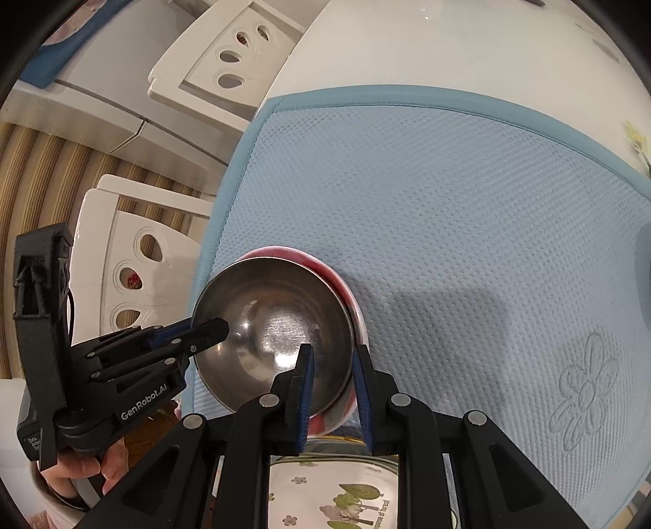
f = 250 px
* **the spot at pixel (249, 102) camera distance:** 35.3 centimetres
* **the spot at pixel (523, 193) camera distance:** 16.6 centimetres
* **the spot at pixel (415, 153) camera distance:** 20.9 centimetres
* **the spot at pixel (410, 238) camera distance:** 21.1 centimetres
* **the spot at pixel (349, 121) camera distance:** 23.7 centimetres
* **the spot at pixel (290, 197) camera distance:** 26.0 centimetres
